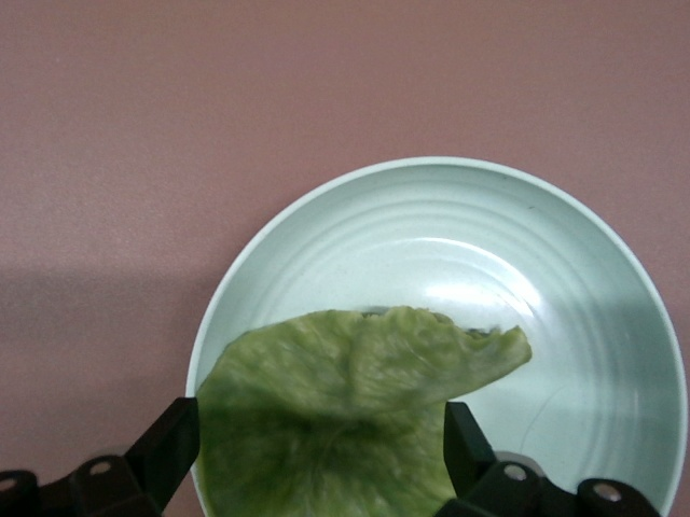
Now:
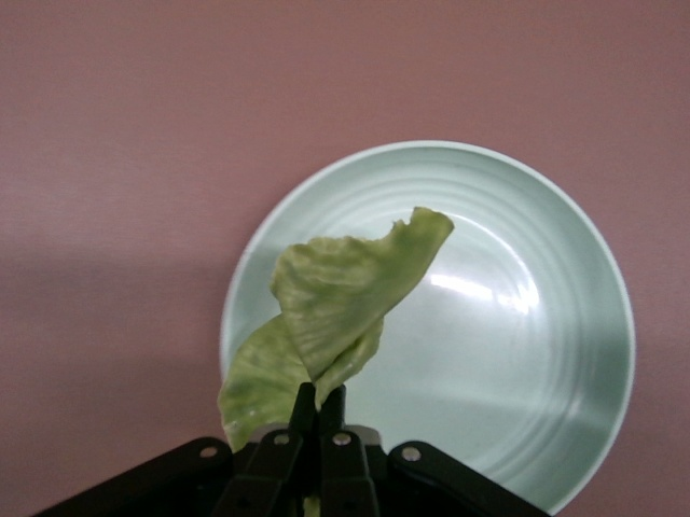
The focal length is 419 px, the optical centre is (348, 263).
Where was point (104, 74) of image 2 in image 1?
[40, 60]
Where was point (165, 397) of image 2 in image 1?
hidden
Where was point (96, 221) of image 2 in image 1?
[48, 233]
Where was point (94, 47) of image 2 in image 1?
[24, 28]
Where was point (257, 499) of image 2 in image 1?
on the gripper
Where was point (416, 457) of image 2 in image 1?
on the gripper
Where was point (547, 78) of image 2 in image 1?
[556, 23]
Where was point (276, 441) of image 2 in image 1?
on the gripper
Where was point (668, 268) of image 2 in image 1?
out of view
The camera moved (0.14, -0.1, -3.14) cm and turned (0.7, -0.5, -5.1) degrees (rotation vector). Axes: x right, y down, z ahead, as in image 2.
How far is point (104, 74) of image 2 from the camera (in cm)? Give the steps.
In image 1: (40, 60)
Lens distortion: small
Without the rotation = (40, 60) rotated by (-0.7, 0.5, 5.1) degrees = (66, 41)
Disparity in x = 66 − 104 = -38 px
Pixels from centre = 66 − 348 = -282 px
Depth = (focal length × move right − pixels from centre × move ahead) / disparity = (419 × 0.14 − (-282) × (-3.14)) / (-38) = (58.66 − 885.48) / (-38) = -826.82 / (-38) = 21.8 cm
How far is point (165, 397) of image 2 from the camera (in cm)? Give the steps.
In image 1: hidden, so can't triangulate
Estimated depth ≈ 21.7 cm
